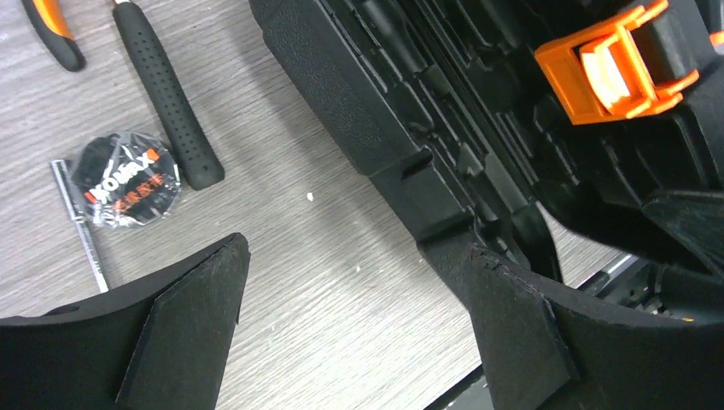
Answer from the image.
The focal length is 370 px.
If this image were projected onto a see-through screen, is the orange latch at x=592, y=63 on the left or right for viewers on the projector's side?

right

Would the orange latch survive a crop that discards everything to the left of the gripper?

yes

